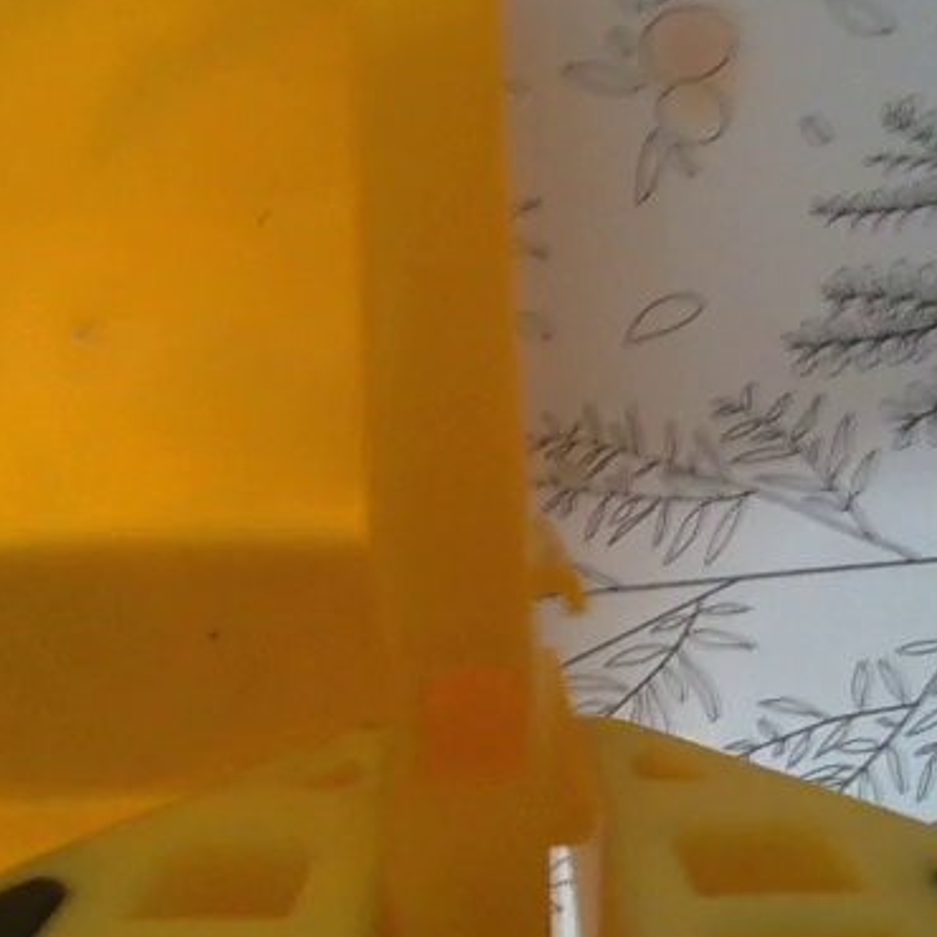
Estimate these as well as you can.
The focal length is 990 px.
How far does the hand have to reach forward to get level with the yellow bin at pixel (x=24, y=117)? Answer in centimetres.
~7.4 cm
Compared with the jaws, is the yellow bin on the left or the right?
left
